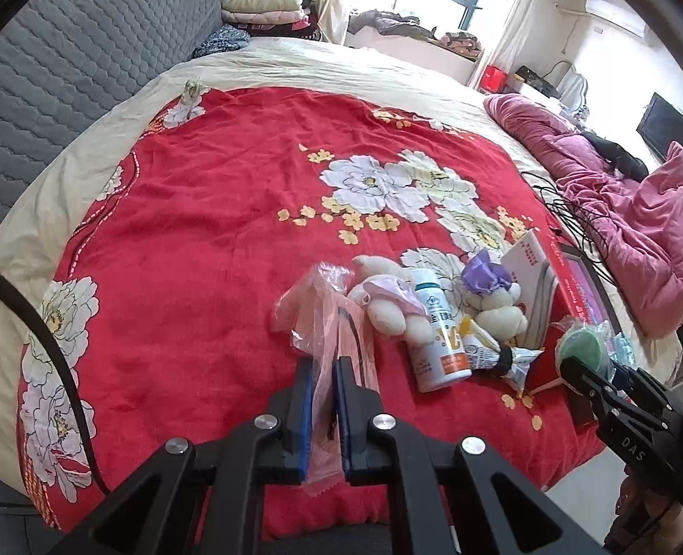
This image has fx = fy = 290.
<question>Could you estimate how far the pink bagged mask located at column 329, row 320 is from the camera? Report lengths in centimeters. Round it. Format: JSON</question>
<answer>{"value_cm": 13}</answer>
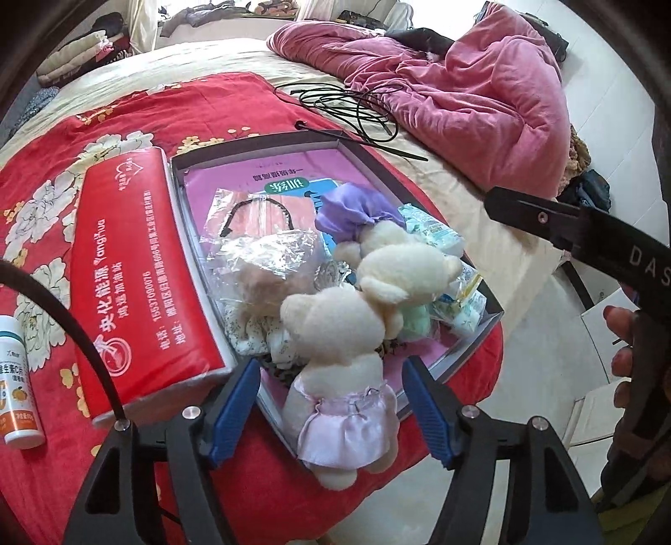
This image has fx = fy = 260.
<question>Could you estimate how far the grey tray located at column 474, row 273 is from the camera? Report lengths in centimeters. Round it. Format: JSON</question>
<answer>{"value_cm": 19}</answer>
